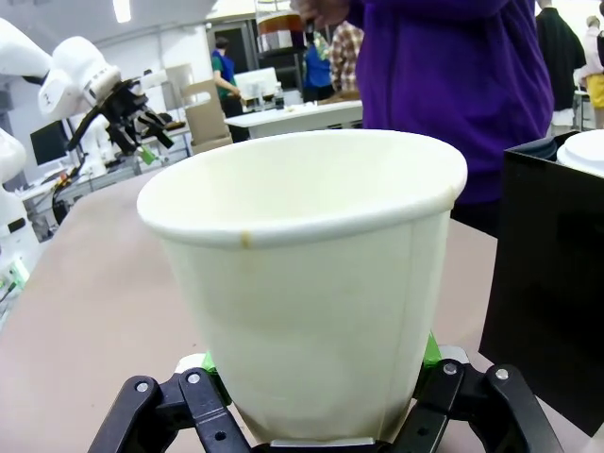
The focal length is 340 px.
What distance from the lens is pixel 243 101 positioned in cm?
494.0

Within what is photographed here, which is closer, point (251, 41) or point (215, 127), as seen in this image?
point (215, 127)

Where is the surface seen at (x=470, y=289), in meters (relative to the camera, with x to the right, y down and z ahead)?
(0.148, 0.048, 0.274)

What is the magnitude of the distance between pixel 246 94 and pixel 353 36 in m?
3.024

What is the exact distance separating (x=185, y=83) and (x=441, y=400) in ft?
22.774

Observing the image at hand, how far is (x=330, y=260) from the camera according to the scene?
2.41 inches

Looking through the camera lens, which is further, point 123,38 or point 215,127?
point 123,38

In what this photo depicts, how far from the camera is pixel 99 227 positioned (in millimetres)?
610

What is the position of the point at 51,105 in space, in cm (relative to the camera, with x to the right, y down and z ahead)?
(-50.7, -26.2, 53.0)

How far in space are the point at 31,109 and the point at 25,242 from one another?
239.88 inches

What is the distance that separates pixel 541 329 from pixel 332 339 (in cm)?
15.8

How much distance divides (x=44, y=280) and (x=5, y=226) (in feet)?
1.346

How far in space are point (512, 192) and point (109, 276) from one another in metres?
0.455

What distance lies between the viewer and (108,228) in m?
0.592

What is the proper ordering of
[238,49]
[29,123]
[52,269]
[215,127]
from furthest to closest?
1. [238,49]
2. [29,123]
3. [215,127]
4. [52,269]

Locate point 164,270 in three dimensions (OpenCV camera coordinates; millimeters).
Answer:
(-170, 44, 403)

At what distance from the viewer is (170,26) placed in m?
5.375

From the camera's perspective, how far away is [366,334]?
2.81 inches

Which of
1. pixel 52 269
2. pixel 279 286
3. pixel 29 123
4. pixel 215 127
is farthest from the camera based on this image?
pixel 29 123

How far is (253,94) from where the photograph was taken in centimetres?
504.0

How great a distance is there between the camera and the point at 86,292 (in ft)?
1.254

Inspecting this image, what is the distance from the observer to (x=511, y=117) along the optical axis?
38.8 centimetres

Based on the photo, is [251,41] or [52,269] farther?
[251,41]
